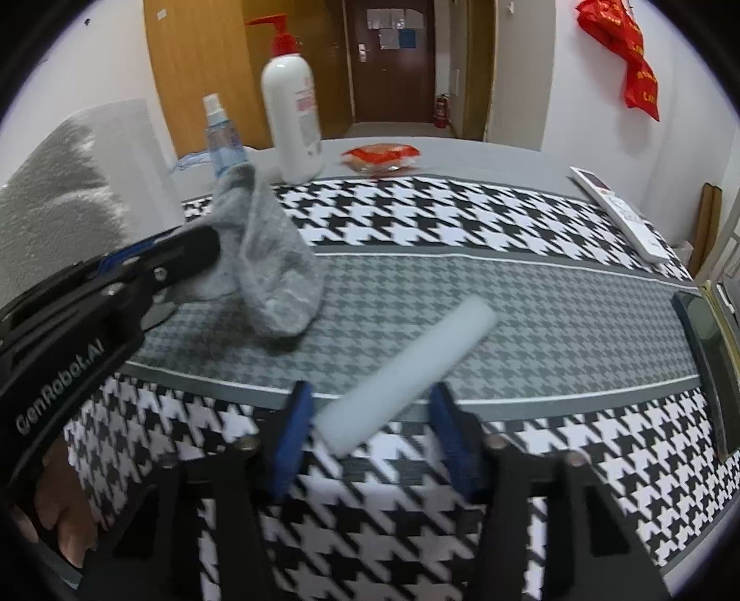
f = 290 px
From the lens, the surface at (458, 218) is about 216 mm away.
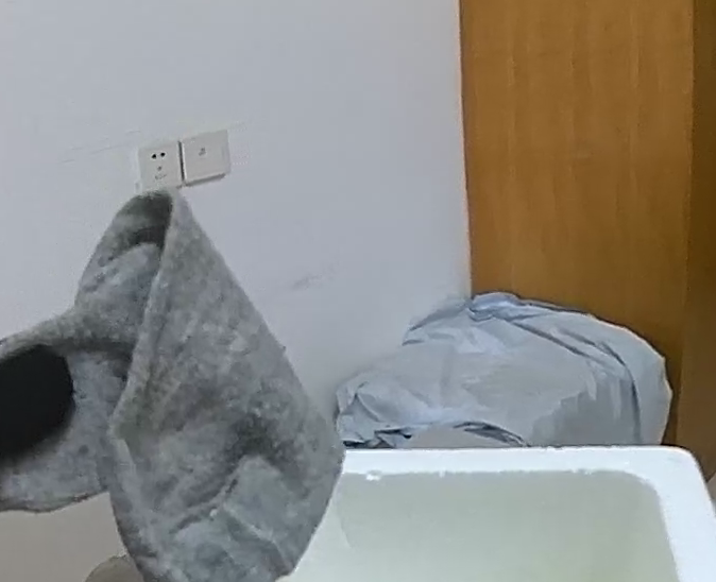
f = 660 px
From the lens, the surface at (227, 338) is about 150 mm away.
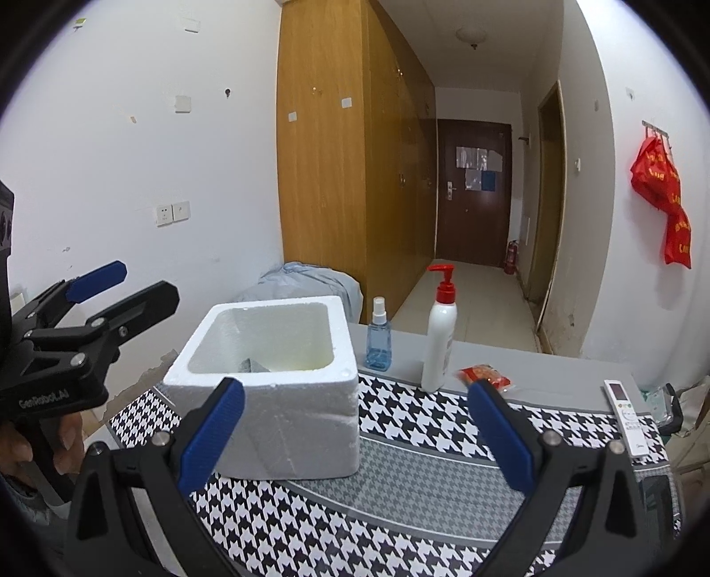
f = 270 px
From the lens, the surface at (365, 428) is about 346 mm away.
